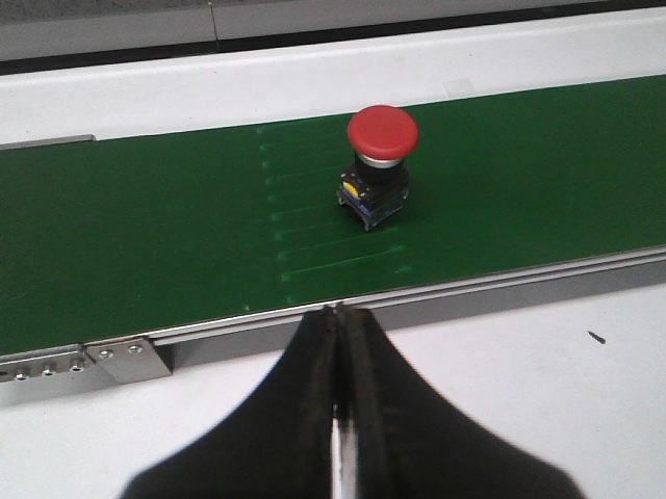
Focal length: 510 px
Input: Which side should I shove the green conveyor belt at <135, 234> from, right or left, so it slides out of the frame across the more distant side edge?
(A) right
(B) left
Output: B
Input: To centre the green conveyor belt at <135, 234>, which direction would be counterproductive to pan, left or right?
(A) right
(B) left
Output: A
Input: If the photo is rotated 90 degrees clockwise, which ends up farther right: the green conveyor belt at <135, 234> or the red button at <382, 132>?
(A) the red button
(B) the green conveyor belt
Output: A
